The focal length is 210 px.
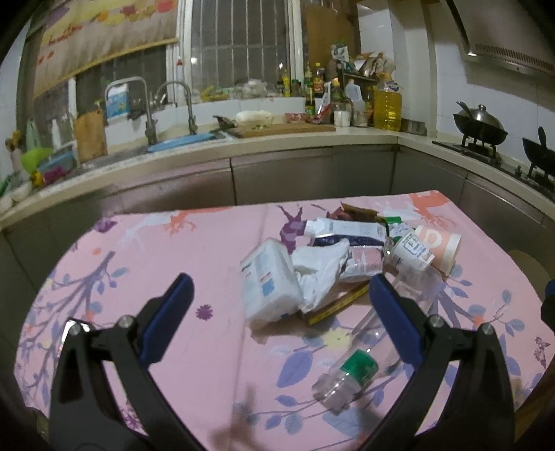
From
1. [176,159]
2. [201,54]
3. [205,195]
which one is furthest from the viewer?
[201,54]

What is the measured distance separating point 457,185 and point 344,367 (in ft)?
2.680

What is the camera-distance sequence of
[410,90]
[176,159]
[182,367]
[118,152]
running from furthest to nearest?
[410,90] → [118,152] → [176,159] → [182,367]

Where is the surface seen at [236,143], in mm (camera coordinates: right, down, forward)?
(-128, -225, 595)

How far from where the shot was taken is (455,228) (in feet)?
1.227

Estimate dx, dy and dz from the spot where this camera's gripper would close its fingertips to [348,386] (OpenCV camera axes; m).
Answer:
(0.059, 0.109, 0.006)

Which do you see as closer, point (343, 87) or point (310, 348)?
point (310, 348)

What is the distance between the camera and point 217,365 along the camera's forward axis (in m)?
0.192

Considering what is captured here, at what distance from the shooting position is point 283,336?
0.743 ft

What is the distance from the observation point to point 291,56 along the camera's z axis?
1.038 m

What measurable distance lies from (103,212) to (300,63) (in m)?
1.286

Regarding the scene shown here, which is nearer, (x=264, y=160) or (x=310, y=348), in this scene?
(x=310, y=348)

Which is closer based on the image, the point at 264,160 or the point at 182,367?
the point at 182,367

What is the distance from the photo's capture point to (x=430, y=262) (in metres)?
0.244

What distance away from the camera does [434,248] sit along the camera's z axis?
0.267 m

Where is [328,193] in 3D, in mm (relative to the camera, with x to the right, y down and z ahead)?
(186, -106, 814)

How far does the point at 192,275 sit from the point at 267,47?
1.382 m

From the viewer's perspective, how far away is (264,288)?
0.723ft

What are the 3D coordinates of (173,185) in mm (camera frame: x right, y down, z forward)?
(-317, -105, 576)

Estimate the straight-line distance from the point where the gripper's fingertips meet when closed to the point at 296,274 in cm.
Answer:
11.9

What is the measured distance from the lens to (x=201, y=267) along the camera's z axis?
332 mm

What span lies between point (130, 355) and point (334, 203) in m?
0.502

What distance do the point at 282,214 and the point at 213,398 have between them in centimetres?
37.8

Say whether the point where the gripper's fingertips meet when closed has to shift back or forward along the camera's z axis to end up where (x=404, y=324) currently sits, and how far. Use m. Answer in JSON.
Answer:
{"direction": "back", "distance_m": 0.061}

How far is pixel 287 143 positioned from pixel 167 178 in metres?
0.389

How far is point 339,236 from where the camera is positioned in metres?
0.314

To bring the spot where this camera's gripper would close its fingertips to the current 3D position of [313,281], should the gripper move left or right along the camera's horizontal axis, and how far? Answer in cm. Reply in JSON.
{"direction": "right", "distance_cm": 3.5}
